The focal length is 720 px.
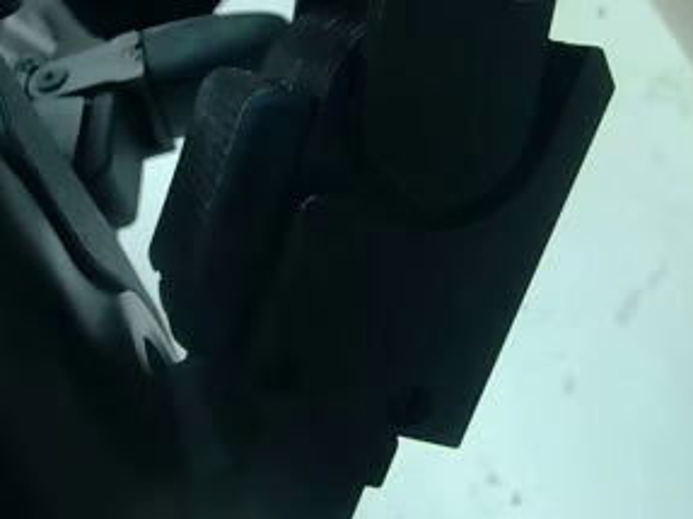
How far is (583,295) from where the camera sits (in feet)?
0.80

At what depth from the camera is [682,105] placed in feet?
0.81

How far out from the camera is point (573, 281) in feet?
0.81

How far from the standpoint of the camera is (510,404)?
9.71 inches

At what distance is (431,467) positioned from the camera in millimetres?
254
